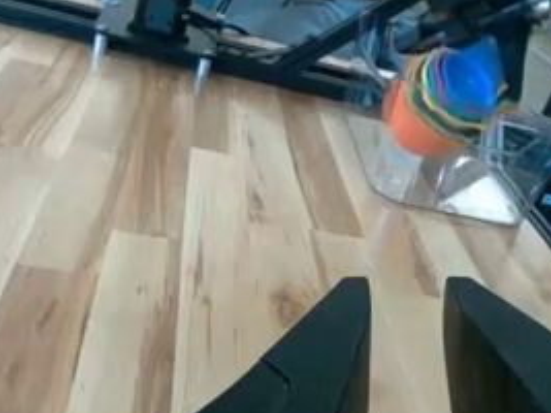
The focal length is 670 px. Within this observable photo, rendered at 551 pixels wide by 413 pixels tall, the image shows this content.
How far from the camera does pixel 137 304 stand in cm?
37.3

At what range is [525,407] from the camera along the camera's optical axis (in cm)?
6.8

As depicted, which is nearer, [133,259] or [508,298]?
[133,259]

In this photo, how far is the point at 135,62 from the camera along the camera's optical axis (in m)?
0.704

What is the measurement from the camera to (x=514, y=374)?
0.071 m

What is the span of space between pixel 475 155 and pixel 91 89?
343mm

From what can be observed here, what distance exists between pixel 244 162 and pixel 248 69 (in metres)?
0.216

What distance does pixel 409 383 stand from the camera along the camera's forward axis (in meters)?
0.369

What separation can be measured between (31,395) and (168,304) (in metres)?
0.092

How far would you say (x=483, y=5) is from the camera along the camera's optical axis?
0.550 meters

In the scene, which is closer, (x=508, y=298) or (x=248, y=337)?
(x=248, y=337)

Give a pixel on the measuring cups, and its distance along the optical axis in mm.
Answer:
(440,96), 538 mm

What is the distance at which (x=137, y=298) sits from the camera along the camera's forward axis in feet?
1.241

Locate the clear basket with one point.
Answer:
[483, 172]

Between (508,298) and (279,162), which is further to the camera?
(279,162)

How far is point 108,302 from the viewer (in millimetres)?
369

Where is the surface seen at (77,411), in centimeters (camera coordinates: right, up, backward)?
(-8.4, -8.9, -30.2)

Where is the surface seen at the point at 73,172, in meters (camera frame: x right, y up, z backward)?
(-0.137, 0.024, -0.479)

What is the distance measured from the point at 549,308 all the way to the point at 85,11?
57.8 cm
